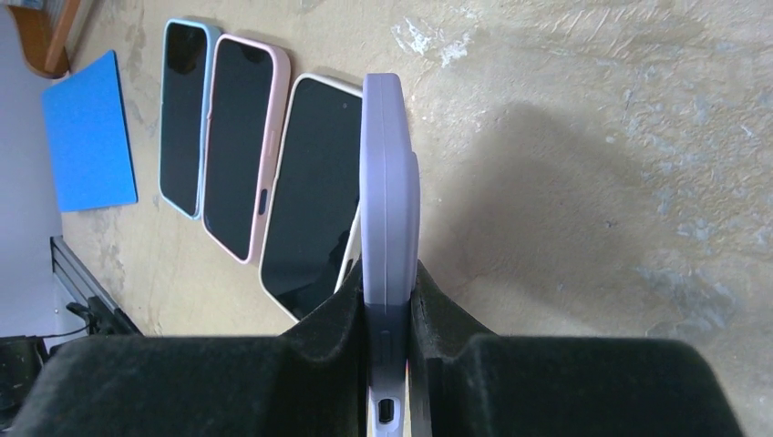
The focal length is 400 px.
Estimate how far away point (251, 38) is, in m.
0.267
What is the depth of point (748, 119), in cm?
12.2
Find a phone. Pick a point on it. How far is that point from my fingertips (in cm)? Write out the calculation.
Where the fingertips would meet: pixel (389, 265), depth ≈ 15.0 cm
Phone: pixel (251, 82), depth ≈ 25.0 cm
Forward = object depth − fingertip depth = 25.0 − 15.0 = 10.0 cm
Right of the fingertips ≈ -8.9 cm
Down from the fingertips ≈ -10.6 cm
Distance = √(forward² + right² + down²) = √(10.0² + (-8.9)² + (-10.6)²) = 17.1 cm
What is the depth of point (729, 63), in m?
0.123
